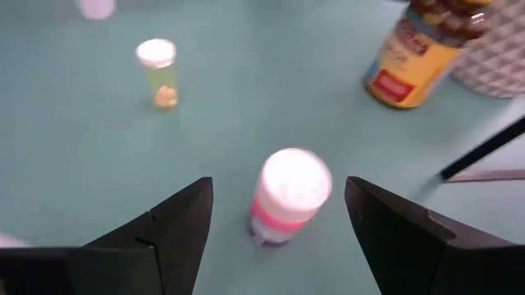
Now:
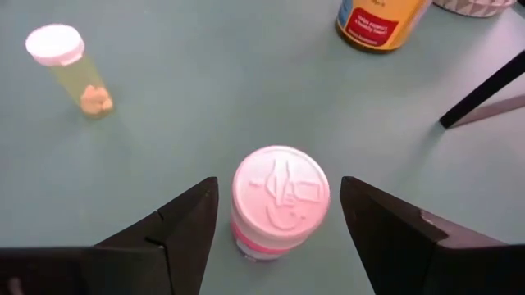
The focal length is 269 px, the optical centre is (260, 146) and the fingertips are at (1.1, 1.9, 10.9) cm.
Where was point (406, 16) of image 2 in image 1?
[422, 83]
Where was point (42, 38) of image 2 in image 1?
[149, 47]
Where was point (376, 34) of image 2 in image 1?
[395, 93]
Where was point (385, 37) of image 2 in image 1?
[403, 96]
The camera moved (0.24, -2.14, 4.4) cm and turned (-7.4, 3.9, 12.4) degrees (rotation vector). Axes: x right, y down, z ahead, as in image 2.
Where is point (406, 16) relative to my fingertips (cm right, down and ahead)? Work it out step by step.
Same point in image 1: (422, 83)
Lens distortion: small
Without the rotation = (422, 83) rotated by (7.4, -3.9, -12.4) degrees = (384, 16)
Disparity in x = 384 - 406 = -22 px
Pixels from centre = 384 - 260 = 124 px
Depth = (focal length × move right - pixels from centre × move ahead) / disparity = (269 × 0.24 - 124 × 4.4) / (-22) = (64.56 - 545.6) / (-22) = -481.04 / (-22) = 21.9 cm
Right of the camera ≈ 12.1 cm
Down from the camera ≈ -10.8 cm
From the fingertips = (right, down, depth) - fingertips = (12.1, -10.8, 21.9) - (1.1, 1.9, 10.9) = (11.0, -12.7, 11.0) cm
If I closed now, would that point be between the fingertips? no
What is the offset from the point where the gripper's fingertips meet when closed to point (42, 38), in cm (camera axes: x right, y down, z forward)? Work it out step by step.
Same point in image 1: (149, 47)
Lens distortion: small
Without the rotation = (149, 47) rotated by (7.4, -3.9, -12.4) degrees = (96, 33)
Disparity in x = 96 - 42 = 54 px
Pixels from centre = 96 - 260 = -164 px
Depth = (focal length × move right - pixels from centre × move ahead) / disparity = (269 × 0.24 - (-164) × 4.4) / 54 = (64.56 - (-721.6)) / 54 = 786.16 / 54 = 14.6 cm
Right of the camera ≈ -12.0 cm
Down from the camera ≈ -6.0 cm
From the fingertips = (right, down, depth) - fingertips = (-12.0, -6.0, 14.6) - (1.1, 1.9, 10.9) = (-13.1, -7.9, 3.7) cm
If I closed now, would that point be between the fingertips? no
